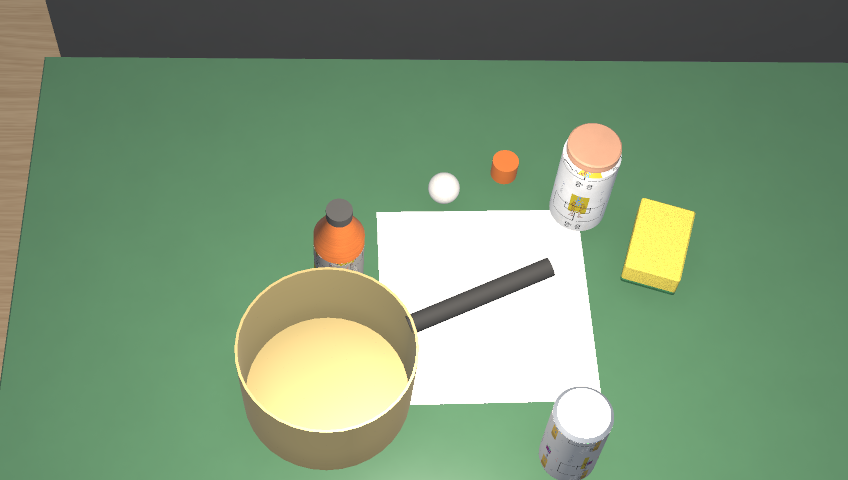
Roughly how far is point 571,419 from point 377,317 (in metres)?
0.272

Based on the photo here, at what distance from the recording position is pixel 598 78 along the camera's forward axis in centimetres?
181.0

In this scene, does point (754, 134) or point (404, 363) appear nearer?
point (404, 363)

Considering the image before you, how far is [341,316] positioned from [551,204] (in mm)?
304

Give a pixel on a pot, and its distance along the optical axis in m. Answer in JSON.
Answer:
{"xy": [340, 360], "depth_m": 1.565}

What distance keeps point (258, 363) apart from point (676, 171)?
59.9 centimetres

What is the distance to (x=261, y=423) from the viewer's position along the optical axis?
1452mm

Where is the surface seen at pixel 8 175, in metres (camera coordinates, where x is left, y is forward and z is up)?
(0.781, 2.511, 0.121)

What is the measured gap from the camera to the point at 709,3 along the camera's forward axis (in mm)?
1885

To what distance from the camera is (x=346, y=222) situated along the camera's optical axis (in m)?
1.476

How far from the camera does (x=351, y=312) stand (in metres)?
1.575

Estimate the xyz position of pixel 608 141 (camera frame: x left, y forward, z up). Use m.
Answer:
(-0.218, 1.577, 0.116)

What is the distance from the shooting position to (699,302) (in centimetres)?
163.9

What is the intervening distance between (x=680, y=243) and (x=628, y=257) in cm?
6.9

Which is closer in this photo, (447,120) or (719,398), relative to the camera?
(719,398)

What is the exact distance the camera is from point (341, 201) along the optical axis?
1.482 m

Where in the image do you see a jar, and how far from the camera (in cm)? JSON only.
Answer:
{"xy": [585, 176], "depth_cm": 157.3}

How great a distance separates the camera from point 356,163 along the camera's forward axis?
171.5 centimetres

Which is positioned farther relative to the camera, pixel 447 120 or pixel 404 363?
pixel 447 120
